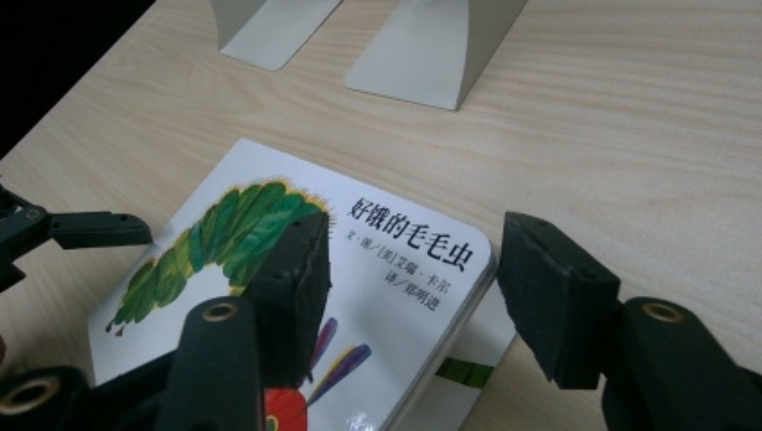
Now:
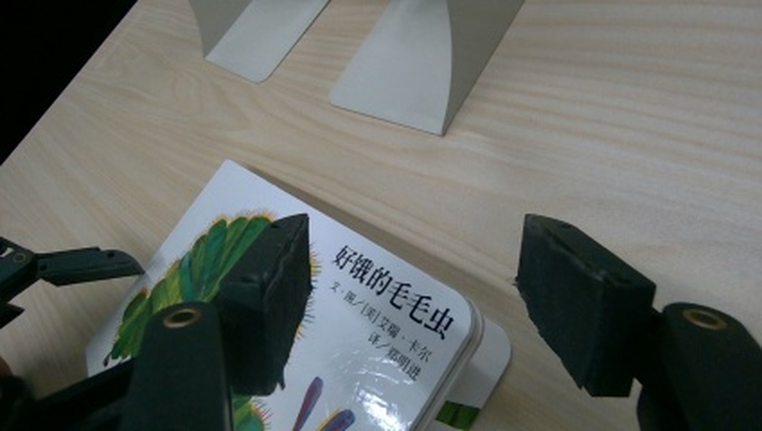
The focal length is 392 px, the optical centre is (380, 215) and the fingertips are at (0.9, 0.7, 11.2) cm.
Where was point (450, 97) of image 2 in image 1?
[463, 78]
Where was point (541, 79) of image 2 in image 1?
[551, 59]
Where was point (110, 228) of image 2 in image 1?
[117, 207]
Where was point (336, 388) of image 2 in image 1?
[352, 326]
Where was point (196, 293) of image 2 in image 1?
[206, 255]
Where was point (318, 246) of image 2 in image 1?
[334, 201]
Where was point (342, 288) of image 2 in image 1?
[358, 235]
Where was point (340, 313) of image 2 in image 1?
[356, 258]
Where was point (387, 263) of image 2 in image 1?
[404, 209]
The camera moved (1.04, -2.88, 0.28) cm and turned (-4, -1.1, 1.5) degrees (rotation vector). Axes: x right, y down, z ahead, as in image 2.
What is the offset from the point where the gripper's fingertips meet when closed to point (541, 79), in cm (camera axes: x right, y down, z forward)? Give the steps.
Same point in image 1: (551, 59)
Lens distortion: small
Without the rotation = (551, 59) rotated by (4, 1.1, -1.5) degrees = (561, 20)
Shift in y = 20 - 79 = -59 px
Pixels from centre = 20 - 215 = -195 px
Depth = (focal length * move down - pixels from centre * move ahead) / shift = (392 * (-2.88) - (-195) * 0.28) / (-59) = (-1128.96 - (-54.6)) / (-59) = -1074.36 / (-59) = 18.2 cm
Right of the camera = (x - centre x) * depth / focal length = (541 - 380) * 18.2 / 392 = 7.5 cm
Down from the camera = (y - centre y) * depth / focal length = (79 - 215) * 18.2 / 392 = -6.3 cm
From the fingertips = (right, down, depth) - fingertips = (7.5, -6.3, 18.2) - (0.9, 0.7, 11.2) = (6.6, -7.0, 7.0) cm
Would closing now pinch that exact spot? no
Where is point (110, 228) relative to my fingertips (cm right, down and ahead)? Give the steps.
Same point in image 1: (117, 207)
Lens distortion: small
Without the rotation = (117, 207) rotated by (4, 1.1, -1.5) degrees = (126, 187)
Shift in y = 187 - 228 = -41 px
Pixels from centre = 187 - 215 = -28 px
Depth = (focal length * move down - pixels from centre * move ahead) / shift = (392 * (-2.88) - (-28) * 0.28) / (-41) = (-1128.96 - (-7.84)) / (-41) = -1121.12 / (-41) = 27.3 cm
Right of the camera ~ -19.0 cm
Down from the camera ~ 1.0 cm
From the fingertips = (right, down, depth) - fingertips = (-19.0, 1.0, 27.3) - (0.9, 0.7, 11.2) = (-19.9, 0.3, 16.1) cm
Would closing now pinch that exact spot? no
